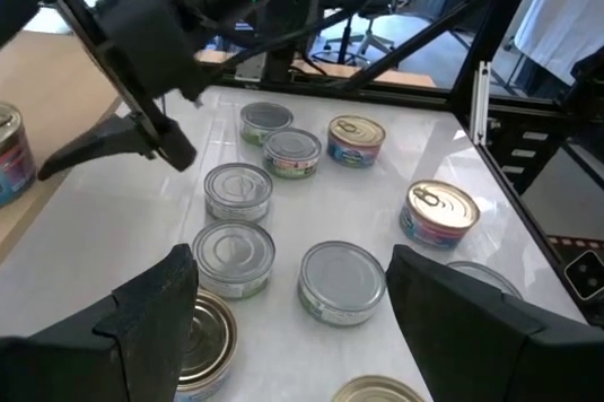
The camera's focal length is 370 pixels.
If the silver-topped can at (268, 118) is towed to the left on screen, is it being pulled toward the blue-and-red-labelled can at (440, 211)?
1. no
2. yes
1
If the blue-and-red-labelled can at (440, 211) and the silver-topped can at (268, 118) are sorted by x with reverse=False, which ends up last, the blue-and-red-labelled can at (440, 211) or the silver-topped can at (268, 118)?
1. the silver-topped can
2. the blue-and-red-labelled can
2
